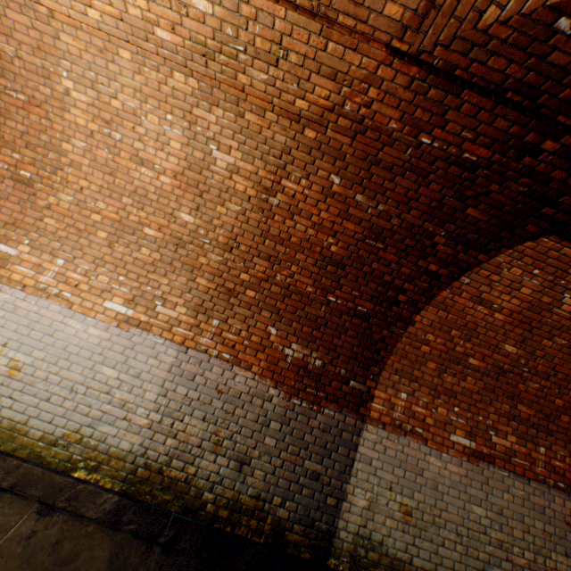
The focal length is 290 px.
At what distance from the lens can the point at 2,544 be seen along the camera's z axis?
240 centimetres

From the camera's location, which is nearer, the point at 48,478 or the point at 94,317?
the point at 48,478

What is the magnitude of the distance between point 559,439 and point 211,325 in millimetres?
5333

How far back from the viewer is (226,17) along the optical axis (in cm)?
244

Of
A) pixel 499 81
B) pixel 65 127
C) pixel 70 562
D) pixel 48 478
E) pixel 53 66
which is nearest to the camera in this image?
pixel 499 81

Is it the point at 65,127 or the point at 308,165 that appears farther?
the point at 65,127

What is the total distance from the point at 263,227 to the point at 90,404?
300 cm

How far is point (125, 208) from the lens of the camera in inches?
155

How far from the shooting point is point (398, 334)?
4137 millimetres

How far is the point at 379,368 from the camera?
13.3ft

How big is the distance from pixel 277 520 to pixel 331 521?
652 mm

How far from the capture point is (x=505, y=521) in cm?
372

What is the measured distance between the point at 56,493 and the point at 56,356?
4.71 ft

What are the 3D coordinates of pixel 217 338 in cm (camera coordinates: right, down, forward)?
(-92, 71, 383)

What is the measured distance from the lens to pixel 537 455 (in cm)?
408

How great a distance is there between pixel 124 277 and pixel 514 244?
16.5 feet

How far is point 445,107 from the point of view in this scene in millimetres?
2484

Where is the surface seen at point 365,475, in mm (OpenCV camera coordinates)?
(1007, 2402, 3600)

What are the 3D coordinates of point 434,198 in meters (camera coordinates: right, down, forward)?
(1.76, -1.03, 3.38)

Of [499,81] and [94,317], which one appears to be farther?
[94,317]

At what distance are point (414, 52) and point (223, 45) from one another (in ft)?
5.52

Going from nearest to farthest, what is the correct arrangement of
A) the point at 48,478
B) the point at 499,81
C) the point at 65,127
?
the point at 499,81 → the point at 48,478 → the point at 65,127

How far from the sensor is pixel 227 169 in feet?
12.1
